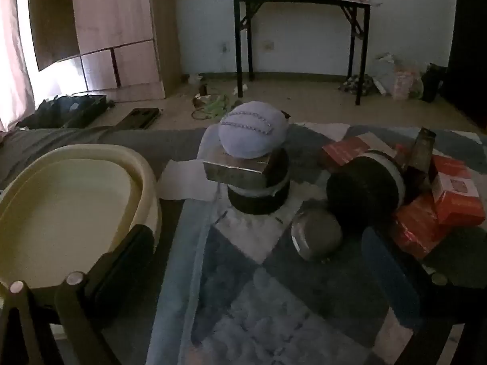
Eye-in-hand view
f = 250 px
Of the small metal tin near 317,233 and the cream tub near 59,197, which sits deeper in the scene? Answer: It's the cream tub.
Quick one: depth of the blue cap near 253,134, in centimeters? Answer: 19.5 centimeters or so.
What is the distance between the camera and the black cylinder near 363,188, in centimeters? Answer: The depth is 19.3 centimeters.
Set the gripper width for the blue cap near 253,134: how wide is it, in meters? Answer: Probably around 0.062 meters.
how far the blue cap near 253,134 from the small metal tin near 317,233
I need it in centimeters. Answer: It's about 9.8 centimeters.
